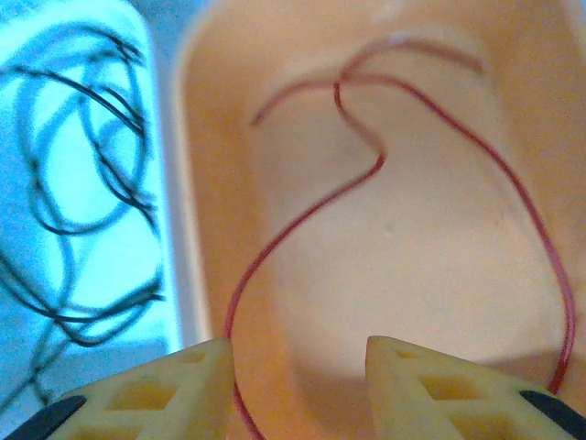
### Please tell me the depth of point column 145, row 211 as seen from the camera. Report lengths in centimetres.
Approx. 22.9 centimetres

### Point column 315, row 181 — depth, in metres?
Approx. 0.202 metres

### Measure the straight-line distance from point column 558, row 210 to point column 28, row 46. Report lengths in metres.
Approx. 0.295 metres

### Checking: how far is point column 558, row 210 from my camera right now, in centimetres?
Approx. 15.6 centimetres

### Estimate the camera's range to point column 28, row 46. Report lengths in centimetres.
Approx. 20.8 centimetres

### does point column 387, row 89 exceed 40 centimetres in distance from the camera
No

